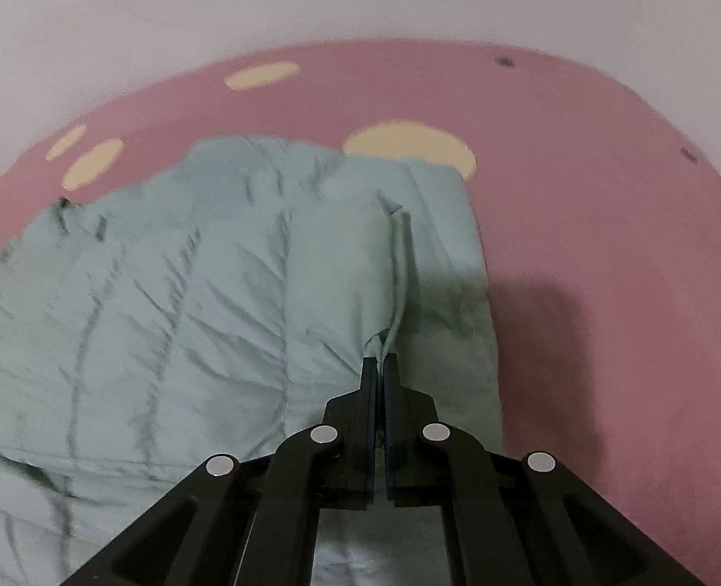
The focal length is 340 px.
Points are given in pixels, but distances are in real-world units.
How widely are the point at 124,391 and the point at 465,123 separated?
0.332 meters

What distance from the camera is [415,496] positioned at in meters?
0.065

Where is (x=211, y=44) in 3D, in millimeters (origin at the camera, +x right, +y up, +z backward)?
(-279, 442, -422)

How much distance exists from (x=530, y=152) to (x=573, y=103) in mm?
194

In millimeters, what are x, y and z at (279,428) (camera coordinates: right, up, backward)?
(-34, -56, -124)

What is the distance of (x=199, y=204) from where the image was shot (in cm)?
19.6

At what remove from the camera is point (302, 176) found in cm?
20.0

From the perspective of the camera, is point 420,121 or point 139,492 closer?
point 139,492

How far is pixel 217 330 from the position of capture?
14.9 centimetres

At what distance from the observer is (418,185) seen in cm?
18.6

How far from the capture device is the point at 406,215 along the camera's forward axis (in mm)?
173

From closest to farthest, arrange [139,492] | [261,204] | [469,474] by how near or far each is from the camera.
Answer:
[469,474]
[139,492]
[261,204]

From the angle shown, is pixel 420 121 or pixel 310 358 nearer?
pixel 310 358

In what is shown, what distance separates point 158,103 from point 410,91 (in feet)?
1.217

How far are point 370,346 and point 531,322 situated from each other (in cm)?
9.0

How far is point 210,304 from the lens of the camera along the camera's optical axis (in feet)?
0.515

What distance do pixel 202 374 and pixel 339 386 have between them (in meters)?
0.066

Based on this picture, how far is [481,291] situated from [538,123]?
0.808ft

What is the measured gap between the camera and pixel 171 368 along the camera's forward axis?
14.0cm

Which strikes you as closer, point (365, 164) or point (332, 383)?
point (332, 383)

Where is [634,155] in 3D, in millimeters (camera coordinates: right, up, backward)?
(310, 154, -252)

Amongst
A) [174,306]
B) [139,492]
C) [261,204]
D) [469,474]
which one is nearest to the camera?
[469,474]

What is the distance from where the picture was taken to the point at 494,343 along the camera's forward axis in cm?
14.0
